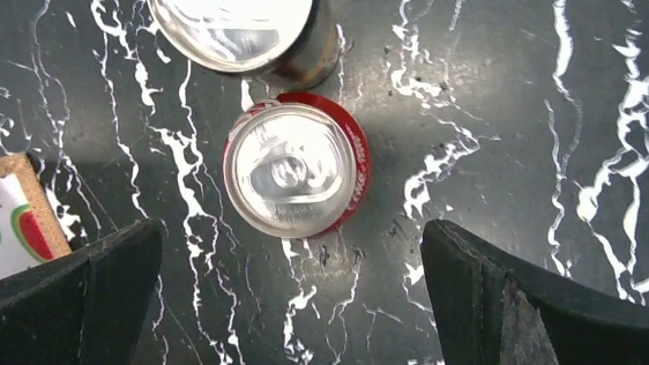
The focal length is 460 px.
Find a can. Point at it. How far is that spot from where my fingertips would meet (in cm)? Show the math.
Where the fingertips would meet: pixel (292, 227), depth ~ 14.9 cm
Can: pixel (297, 154), depth ~ 18.2 cm
Ahead = object depth - fingertip depth = 18.2 - 14.9 = 3.3 cm
Right of the fingertips ~ 0.0 cm
Down from the fingertips ~ -2.6 cm
Distance = sqrt(ahead**2 + right**2 + down**2) = sqrt(3.3**2 + 0.0**2 + (-2.6)**2) = 4.2 cm
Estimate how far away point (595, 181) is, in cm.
28.0
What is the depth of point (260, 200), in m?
0.186
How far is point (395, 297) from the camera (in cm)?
30.3
